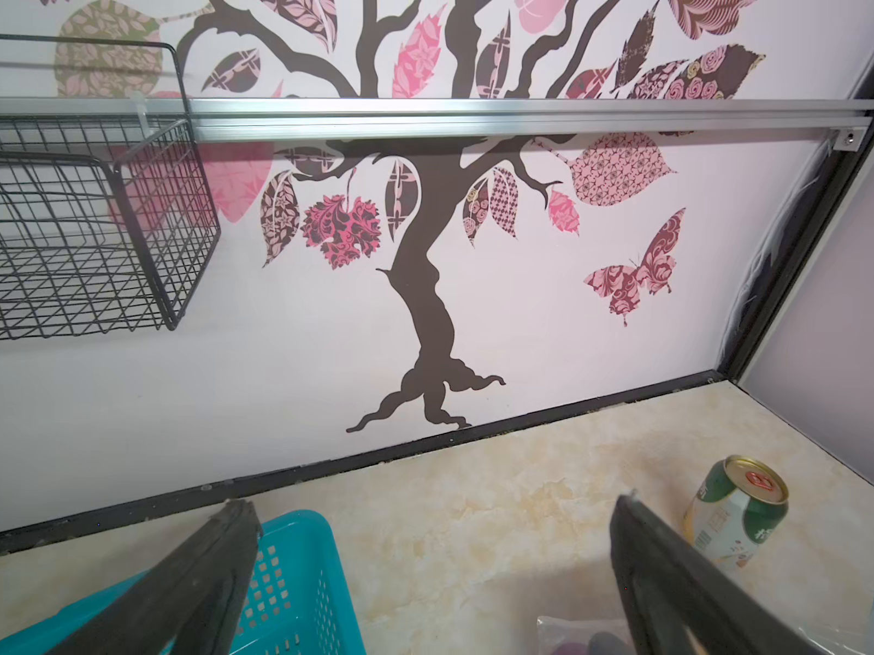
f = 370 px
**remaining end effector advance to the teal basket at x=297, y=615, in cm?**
13.7

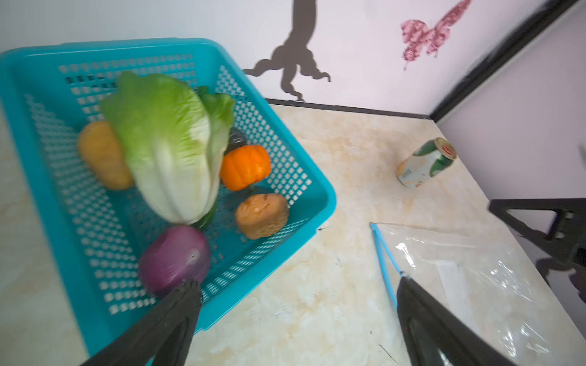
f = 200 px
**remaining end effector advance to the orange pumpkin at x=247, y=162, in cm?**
20.7

